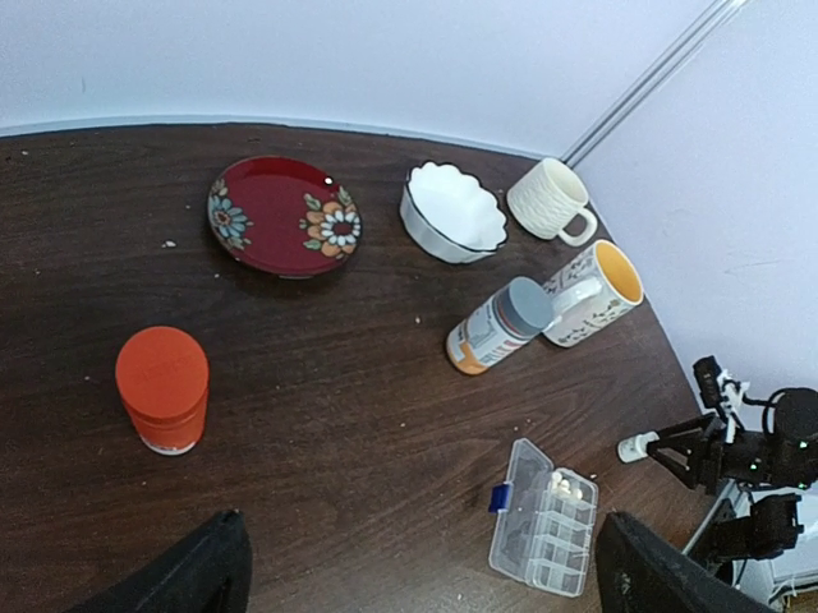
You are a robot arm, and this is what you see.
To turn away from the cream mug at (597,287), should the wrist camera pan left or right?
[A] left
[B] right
[A] left
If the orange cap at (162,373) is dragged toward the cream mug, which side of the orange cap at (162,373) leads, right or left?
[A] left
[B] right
[B] right
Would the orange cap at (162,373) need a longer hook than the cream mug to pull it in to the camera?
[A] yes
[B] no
[B] no
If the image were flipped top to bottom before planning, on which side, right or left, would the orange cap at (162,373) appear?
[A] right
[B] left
[B] left
